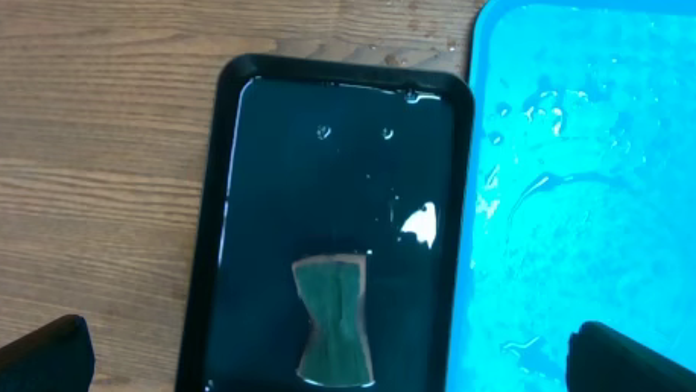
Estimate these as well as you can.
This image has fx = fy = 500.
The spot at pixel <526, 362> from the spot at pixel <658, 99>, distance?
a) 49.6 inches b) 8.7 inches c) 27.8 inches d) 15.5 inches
b) 8.7 inches
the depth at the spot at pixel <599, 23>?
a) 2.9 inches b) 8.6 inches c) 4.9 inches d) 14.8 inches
d) 14.8 inches
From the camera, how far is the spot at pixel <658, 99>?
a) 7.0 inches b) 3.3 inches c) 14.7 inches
c) 14.7 inches
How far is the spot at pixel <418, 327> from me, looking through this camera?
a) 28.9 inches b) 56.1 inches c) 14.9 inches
c) 14.9 inches
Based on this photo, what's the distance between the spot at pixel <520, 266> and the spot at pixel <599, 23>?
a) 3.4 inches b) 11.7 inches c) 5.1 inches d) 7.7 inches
d) 7.7 inches
